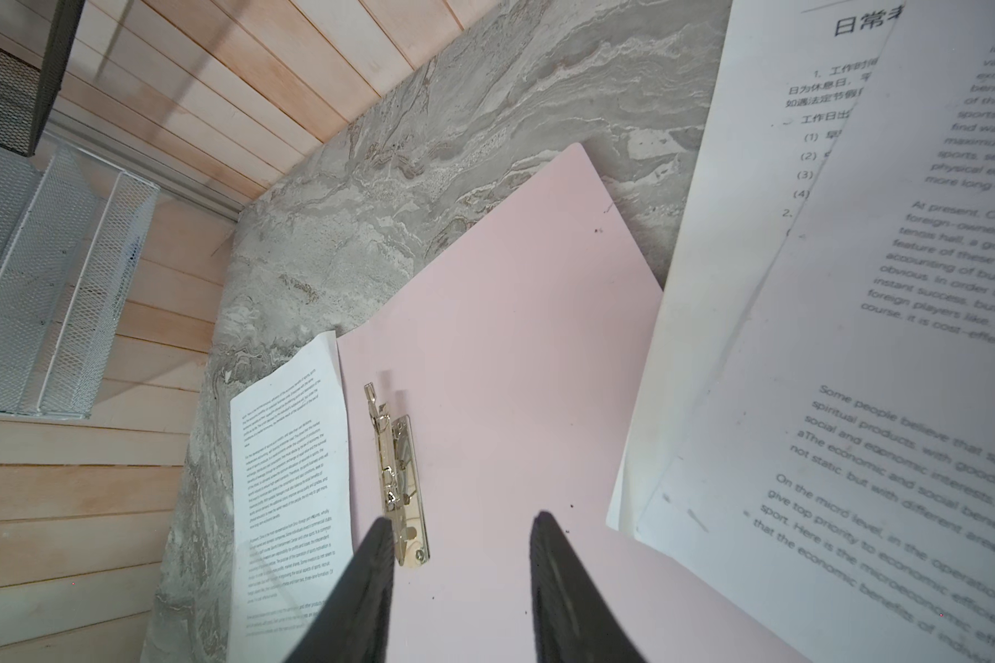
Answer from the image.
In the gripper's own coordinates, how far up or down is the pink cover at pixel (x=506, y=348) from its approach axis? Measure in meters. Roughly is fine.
down by 0.04 m
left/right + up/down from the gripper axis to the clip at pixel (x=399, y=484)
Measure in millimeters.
left by 38 mm, then down by 142 mm
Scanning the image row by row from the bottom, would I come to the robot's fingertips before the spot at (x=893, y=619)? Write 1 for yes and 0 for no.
0
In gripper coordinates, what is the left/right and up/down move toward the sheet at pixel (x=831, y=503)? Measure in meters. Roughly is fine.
right by 0.15 m, then down by 0.04 m
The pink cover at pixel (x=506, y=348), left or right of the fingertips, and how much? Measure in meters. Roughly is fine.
right by 0.04 m
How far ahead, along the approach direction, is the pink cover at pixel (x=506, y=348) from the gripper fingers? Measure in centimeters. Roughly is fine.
16 cm
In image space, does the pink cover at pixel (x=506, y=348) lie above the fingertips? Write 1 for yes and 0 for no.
1
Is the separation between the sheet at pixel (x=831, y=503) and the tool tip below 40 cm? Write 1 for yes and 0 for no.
1
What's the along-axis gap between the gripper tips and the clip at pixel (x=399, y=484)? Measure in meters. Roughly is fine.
0.14 m
